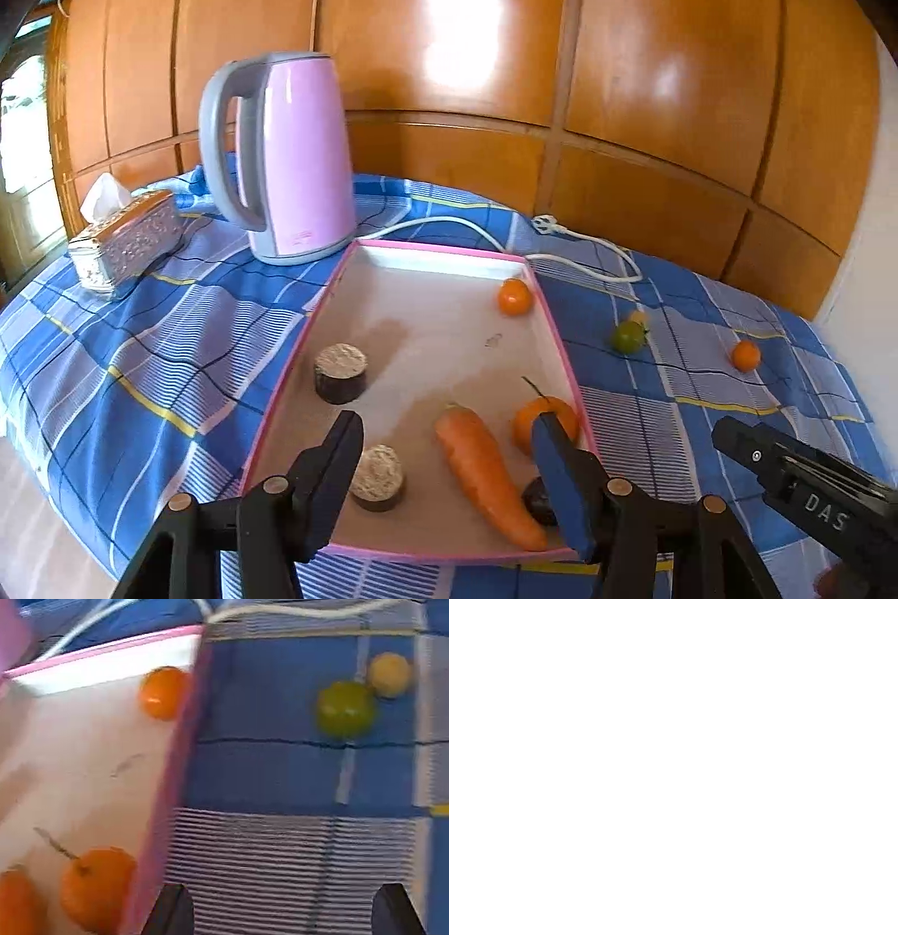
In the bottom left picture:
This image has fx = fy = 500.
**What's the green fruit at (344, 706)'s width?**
Maybe 3.3 centimeters.

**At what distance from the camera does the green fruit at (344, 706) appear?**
26.3 centimeters.

